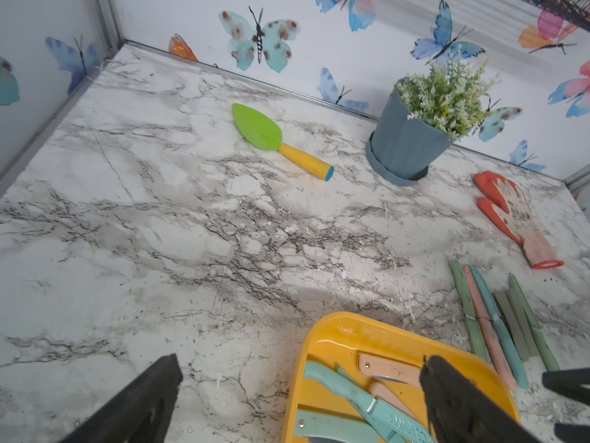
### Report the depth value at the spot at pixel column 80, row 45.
17.5 inches.

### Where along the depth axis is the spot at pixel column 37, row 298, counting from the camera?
9.9 inches.

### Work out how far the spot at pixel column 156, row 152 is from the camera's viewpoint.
14.7 inches.

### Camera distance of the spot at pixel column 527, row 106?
23.0 inches.

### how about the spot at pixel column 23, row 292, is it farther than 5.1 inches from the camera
Yes.

